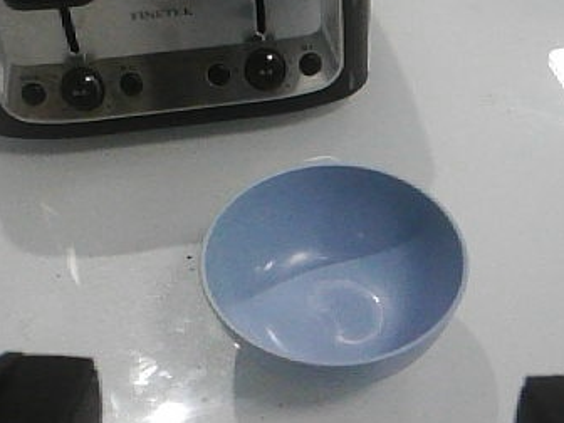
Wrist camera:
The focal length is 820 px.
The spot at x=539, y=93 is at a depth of 581 mm.
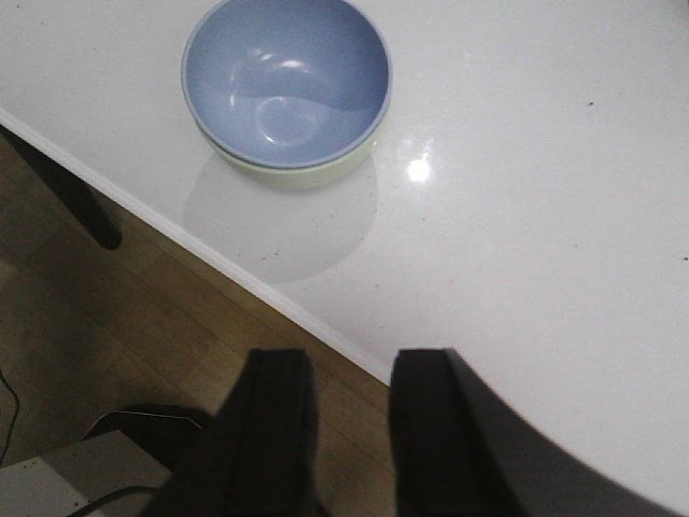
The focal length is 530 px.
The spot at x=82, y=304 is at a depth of 1162 mm.
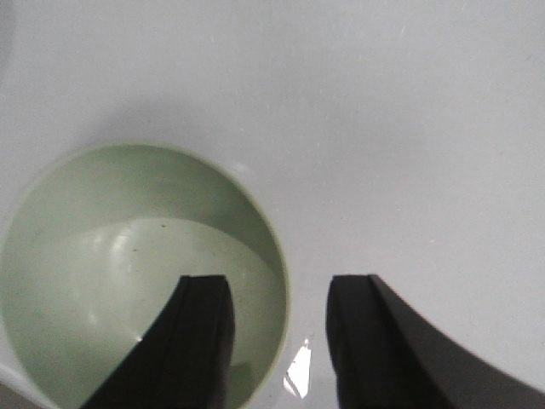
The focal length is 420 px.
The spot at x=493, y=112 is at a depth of 226 mm.
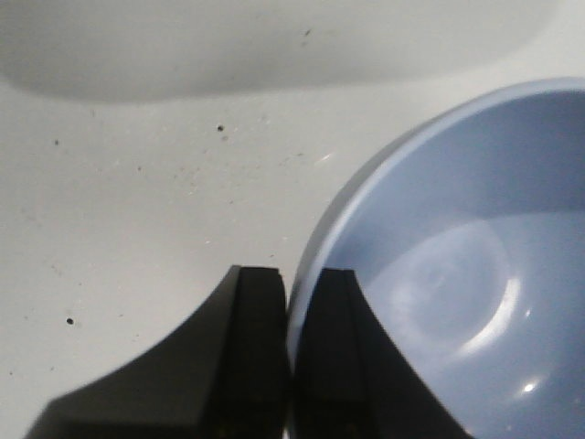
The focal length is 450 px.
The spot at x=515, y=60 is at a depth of 205 mm.
